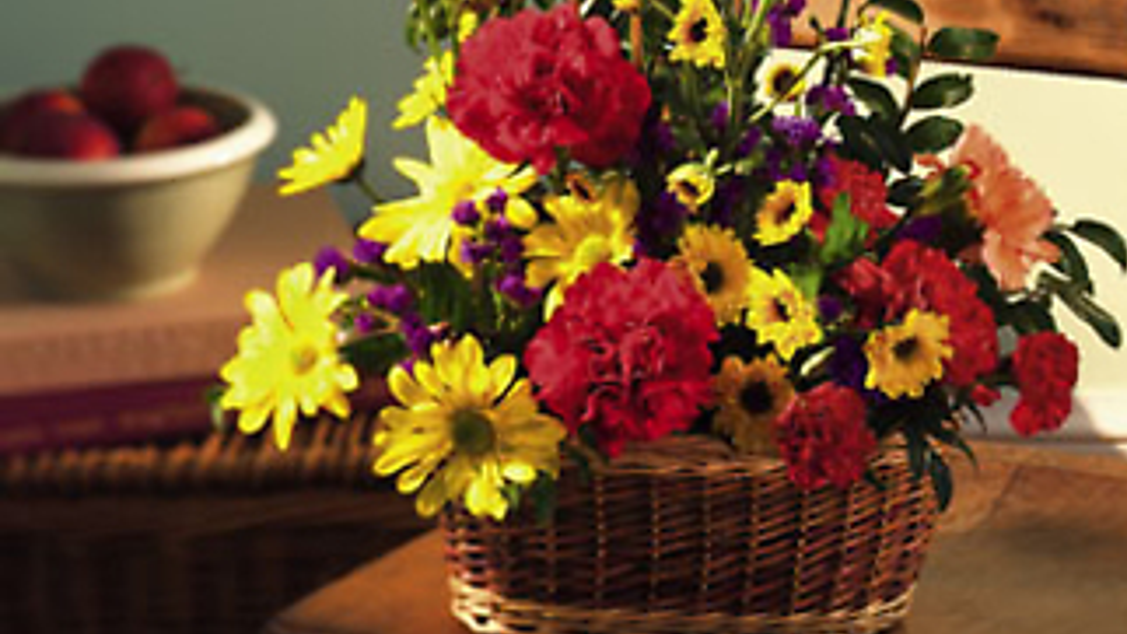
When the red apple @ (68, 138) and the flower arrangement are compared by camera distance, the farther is the red apple.
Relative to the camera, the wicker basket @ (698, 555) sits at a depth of 1.6 metres.
